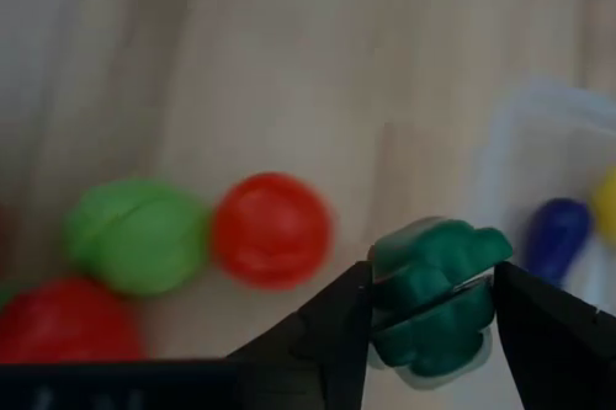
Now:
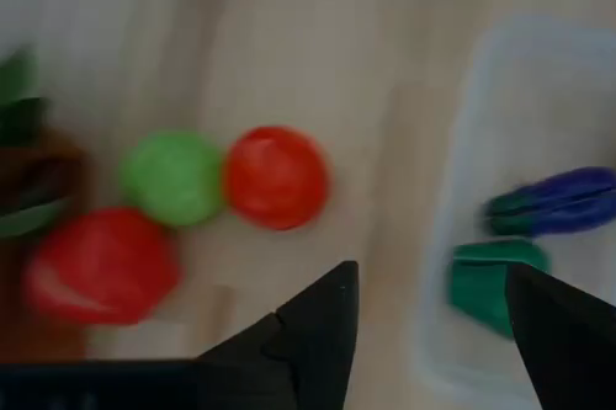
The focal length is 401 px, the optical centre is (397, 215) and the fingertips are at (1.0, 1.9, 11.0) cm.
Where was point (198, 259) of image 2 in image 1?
[171, 331]
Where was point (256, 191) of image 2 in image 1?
[253, 244]
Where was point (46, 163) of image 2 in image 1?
out of view
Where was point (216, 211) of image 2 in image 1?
[194, 272]
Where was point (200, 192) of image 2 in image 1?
[177, 251]
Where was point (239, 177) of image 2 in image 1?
[232, 230]
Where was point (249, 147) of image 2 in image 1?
[246, 195]
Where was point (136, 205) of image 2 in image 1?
[91, 271]
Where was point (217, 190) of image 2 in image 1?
[197, 247]
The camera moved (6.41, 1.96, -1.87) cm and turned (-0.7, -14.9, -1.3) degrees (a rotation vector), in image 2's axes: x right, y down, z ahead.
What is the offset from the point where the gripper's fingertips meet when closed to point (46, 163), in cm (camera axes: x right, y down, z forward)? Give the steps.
Match in image 1: out of view, so can't triangulate
Estimated depth ≈ 21.8 cm
Right of the camera ≈ -19.4 cm
Down from the camera ≈ -2.9 cm
From the fingertips = (right, down, depth) - fingertips = (-19.4, -2.9, 21.8) - (1.0, 1.9, 11.0) = (-20.4, -4.8, 10.8) cm
Is that point where the fingertips would close? no
